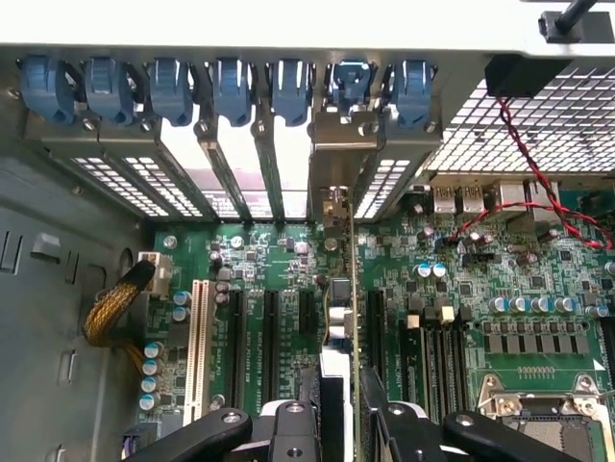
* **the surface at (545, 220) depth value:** 215mm.
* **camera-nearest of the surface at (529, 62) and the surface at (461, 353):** The surface at (529, 62).
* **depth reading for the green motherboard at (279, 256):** 235mm.
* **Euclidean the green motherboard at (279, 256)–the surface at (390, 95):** 128mm.
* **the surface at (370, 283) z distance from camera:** 232mm.
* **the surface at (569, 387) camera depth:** 219mm.
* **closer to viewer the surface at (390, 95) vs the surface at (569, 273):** The surface at (390, 95).
